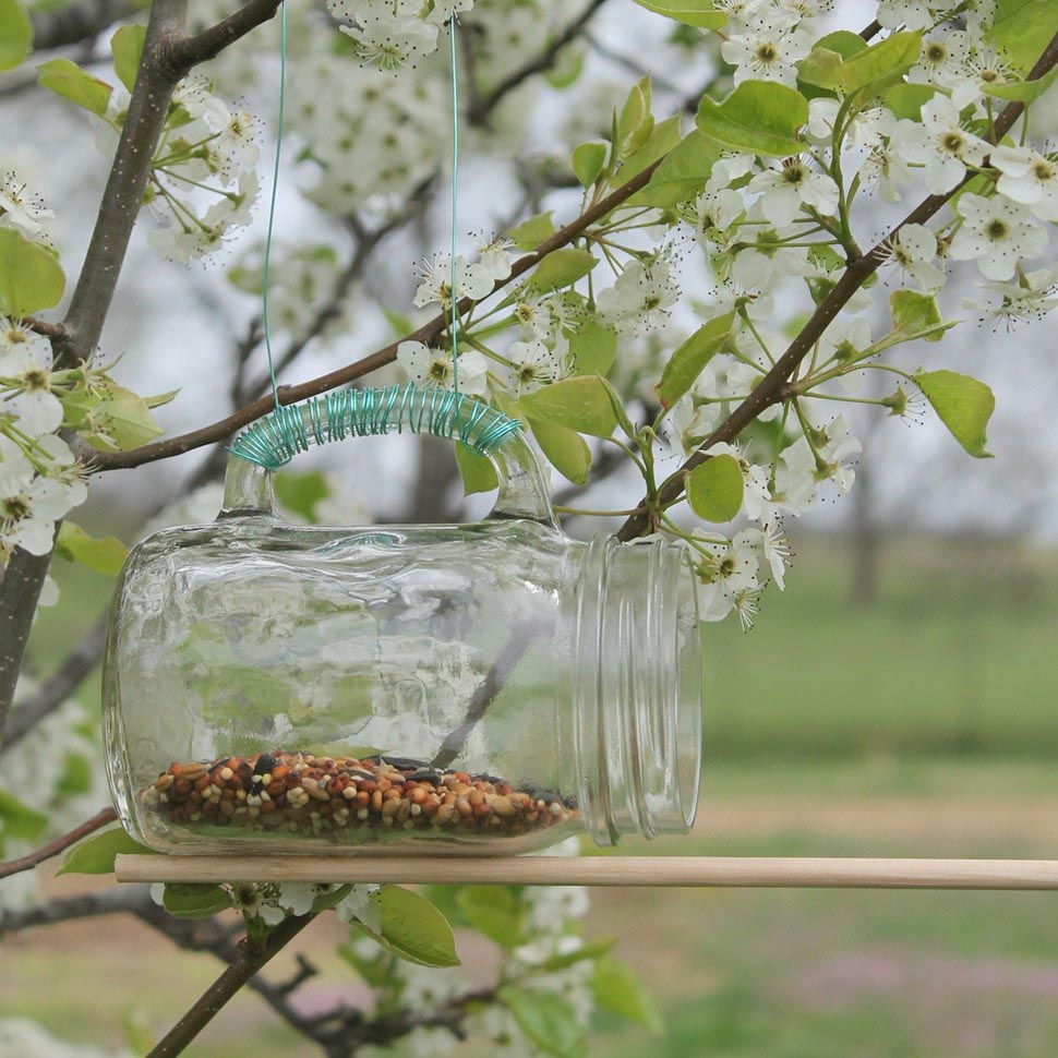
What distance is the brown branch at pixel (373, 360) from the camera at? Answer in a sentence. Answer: From the viewpoint of this photo, the brown branch at pixel (373, 360) is 52.7 cm away.
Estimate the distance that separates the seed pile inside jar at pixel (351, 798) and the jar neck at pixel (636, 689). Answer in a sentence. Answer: Going straight from the seed pile inside jar at pixel (351, 798) to the jar neck at pixel (636, 689) covers 6.7 cm.
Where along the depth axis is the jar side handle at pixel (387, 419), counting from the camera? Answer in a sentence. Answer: The jar side handle at pixel (387, 419) is at a depth of 50.1 cm.
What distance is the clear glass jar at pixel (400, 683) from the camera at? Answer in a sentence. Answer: The distance from the camera to the clear glass jar at pixel (400, 683) comes out to 48.7 cm.
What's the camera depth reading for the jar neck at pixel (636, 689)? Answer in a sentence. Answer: The jar neck at pixel (636, 689) is at a depth of 47.8 cm.
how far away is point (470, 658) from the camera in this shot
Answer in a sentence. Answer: Seen from the camera, point (470, 658) lies at a depth of 48.6 cm.
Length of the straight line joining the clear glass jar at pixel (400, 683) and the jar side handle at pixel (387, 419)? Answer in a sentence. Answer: A string stretched from the clear glass jar at pixel (400, 683) to the jar side handle at pixel (387, 419) would measure 6.2 cm.
